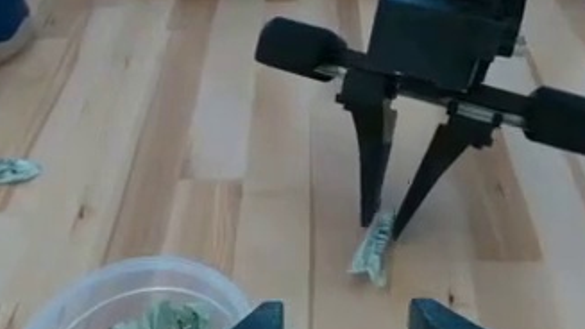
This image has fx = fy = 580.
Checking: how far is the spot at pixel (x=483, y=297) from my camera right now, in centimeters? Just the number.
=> 30.8
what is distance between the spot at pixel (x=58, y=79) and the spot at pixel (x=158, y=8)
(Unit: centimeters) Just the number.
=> 13.3
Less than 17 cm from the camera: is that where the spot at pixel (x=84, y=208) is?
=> no
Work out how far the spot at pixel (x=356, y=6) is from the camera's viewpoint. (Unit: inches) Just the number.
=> 22.0
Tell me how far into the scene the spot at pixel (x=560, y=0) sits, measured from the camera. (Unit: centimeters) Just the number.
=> 54.6
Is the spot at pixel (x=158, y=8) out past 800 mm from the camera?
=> no
